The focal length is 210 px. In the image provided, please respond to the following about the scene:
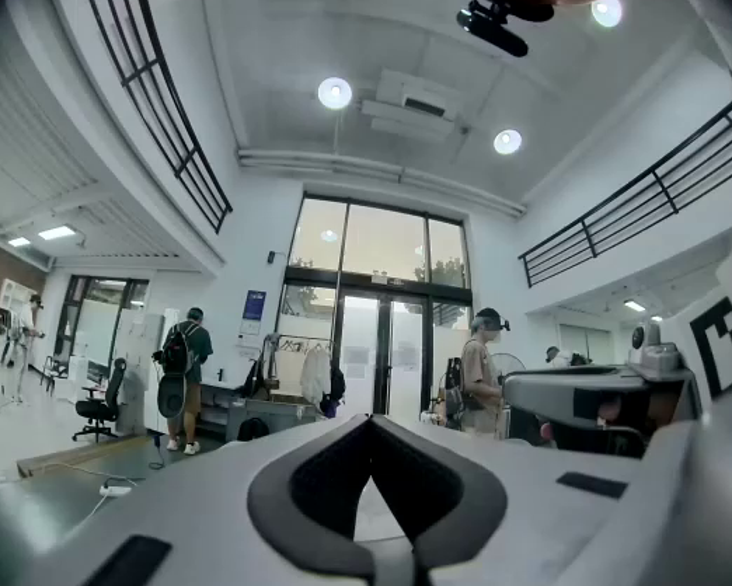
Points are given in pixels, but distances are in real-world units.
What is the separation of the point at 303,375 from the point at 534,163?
6.335 metres

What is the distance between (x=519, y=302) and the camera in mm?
3937

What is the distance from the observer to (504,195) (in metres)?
4.630

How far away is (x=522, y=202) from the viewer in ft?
14.813

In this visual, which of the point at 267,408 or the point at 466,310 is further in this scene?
the point at 466,310

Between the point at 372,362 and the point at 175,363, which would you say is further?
the point at 372,362

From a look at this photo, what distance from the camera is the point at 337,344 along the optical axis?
336.5 cm

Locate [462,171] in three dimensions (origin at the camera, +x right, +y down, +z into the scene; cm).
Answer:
(221.5, -287.6, 440.7)

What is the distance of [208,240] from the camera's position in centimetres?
261.5

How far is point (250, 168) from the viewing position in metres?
3.939

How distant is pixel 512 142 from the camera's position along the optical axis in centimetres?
311.6

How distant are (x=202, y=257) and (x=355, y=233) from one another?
2.709 meters

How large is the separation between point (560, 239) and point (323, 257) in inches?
189.83

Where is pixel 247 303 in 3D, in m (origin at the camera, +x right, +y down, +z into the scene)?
(-1.818, 0.139, 3.019)

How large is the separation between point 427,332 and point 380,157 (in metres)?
3.842

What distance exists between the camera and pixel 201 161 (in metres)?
2.424

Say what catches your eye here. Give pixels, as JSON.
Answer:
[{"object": "office chair", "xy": [100, 404]}]

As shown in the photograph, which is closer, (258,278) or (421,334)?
(258,278)
